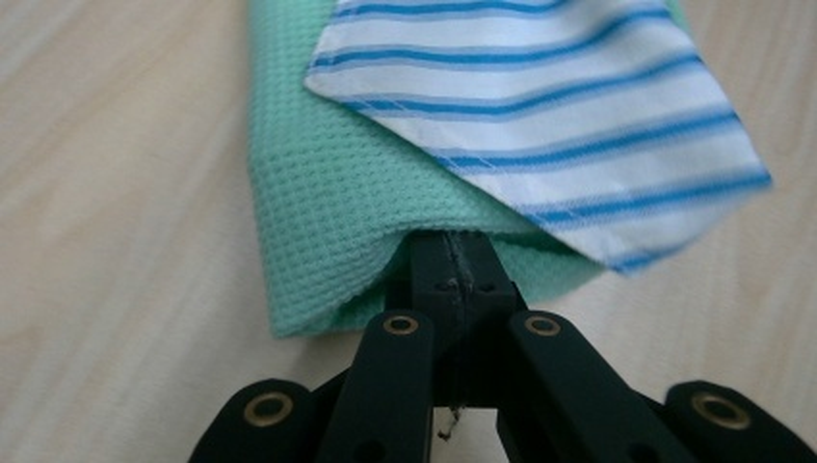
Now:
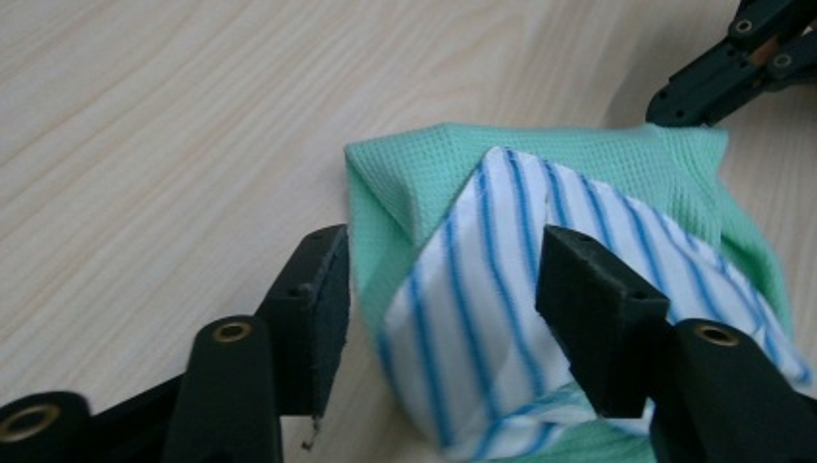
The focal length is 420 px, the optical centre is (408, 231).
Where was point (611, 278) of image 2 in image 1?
on the gripper
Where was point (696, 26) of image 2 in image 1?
out of view
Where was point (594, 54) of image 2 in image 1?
out of view
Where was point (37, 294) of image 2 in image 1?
out of view
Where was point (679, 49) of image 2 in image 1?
out of view
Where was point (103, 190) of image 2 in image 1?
out of view
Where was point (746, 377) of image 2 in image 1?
on the gripper
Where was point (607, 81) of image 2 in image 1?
out of view
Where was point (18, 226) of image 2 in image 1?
out of view
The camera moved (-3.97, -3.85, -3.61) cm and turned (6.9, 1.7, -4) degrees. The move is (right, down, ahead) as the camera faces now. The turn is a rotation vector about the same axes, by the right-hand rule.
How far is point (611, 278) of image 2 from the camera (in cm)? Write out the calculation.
Same point in image 1: it moves with the camera, so can't triangulate
Depth ≈ 7.4 cm
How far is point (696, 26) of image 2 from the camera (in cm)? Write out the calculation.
Same point in image 1: out of view, so can't triangulate
Depth ≈ 24.4 cm
